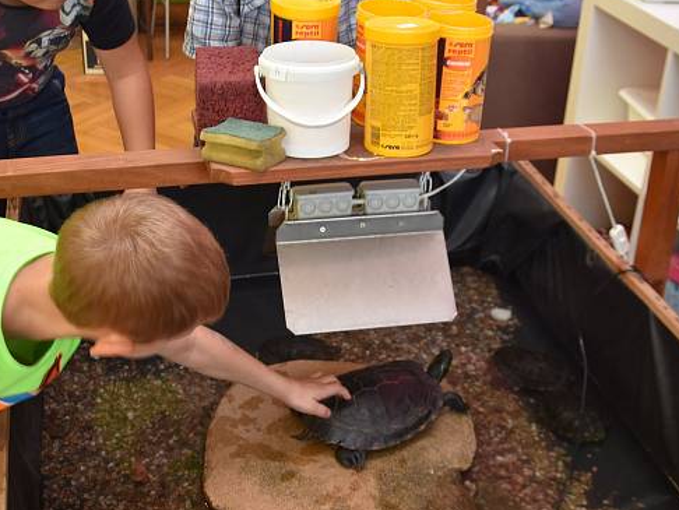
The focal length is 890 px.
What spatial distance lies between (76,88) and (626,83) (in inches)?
96.5

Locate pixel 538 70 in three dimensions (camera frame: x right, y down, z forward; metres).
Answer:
(0.64, -0.59, 2.80)

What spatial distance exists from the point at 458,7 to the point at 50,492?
38.3 inches

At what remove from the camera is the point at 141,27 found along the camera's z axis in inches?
185

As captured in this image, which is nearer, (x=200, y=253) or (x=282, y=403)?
(x=200, y=253)

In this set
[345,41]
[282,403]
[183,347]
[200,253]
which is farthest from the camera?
[345,41]

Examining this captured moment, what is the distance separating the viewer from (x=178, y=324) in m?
0.96

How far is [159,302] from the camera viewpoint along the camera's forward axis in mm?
935

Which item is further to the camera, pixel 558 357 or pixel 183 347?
pixel 558 357

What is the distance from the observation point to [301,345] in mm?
1751

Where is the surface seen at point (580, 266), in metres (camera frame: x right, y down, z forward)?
(0.47, 0.02, 1.71)

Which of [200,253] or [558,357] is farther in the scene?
[558,357]

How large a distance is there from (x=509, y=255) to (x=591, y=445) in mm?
555

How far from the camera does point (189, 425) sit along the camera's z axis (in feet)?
5.13

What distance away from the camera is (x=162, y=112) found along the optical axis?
3.79 metres

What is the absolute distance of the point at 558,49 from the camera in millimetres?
2769

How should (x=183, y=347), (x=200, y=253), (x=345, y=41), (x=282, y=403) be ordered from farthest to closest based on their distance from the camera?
(x=345, y=41)
(x=282, y=403)
(x=183, y=347)
(x=200, y=253)

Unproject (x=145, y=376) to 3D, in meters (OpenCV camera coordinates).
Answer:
(-0.35, 0.22, 1.67)

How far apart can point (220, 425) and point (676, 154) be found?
2.95 ft

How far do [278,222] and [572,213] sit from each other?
0.65 metres

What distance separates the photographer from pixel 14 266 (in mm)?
1045

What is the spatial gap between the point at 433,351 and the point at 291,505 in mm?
525

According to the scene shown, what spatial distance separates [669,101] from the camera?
2.22 meters
